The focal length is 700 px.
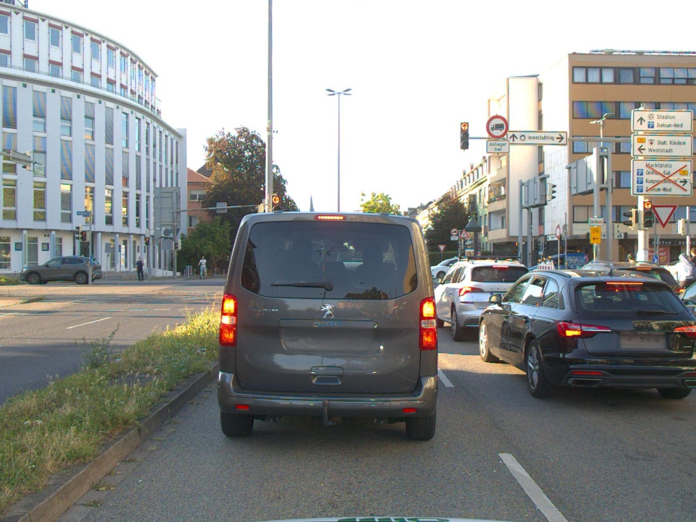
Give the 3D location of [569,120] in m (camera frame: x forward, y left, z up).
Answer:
(59.35, -18.80, 11.39)

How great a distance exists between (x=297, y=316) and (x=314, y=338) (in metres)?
0.21

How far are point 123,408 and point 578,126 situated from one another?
5889 centimetres

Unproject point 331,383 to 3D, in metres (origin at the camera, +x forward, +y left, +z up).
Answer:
(5.51, 0.13, -0.92)

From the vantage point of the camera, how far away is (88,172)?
63.1 metres

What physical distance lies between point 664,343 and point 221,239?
7486 centimetres

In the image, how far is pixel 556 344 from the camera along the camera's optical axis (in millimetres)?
7337

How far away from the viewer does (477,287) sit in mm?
13175

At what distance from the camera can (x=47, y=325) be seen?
56.3 ft

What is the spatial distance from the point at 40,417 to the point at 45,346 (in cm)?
754

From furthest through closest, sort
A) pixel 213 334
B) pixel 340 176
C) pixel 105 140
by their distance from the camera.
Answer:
pixel 105 140
pixel 340 176
pixel 213 334

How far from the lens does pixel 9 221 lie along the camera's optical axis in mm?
57513

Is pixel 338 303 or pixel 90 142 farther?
pixel 90 142

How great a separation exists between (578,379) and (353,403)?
3.12m

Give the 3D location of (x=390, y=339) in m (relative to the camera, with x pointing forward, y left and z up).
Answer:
(5.55, -0.33, -0.59)

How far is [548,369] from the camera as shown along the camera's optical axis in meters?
7.83

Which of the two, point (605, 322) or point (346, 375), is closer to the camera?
point (346, 375)

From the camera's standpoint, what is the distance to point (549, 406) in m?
7.54

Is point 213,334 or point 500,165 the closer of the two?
point 213,334

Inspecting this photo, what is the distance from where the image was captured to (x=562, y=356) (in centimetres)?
748

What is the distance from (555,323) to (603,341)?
20.1 inches

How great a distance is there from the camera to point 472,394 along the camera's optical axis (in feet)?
26.8

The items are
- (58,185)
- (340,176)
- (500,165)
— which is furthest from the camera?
(500,165)
